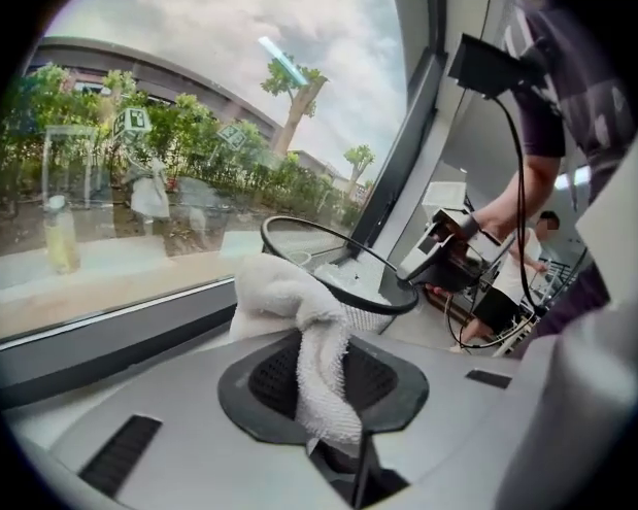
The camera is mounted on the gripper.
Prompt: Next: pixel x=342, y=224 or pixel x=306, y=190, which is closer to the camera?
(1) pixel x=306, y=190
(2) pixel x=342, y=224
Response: (1)

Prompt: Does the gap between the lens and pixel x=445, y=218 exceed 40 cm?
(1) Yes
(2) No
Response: (2)

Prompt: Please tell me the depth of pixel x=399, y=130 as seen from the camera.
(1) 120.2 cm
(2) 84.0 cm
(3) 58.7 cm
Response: (2)

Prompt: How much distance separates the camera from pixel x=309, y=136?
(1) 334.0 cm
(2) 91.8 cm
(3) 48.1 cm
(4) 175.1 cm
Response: (3)

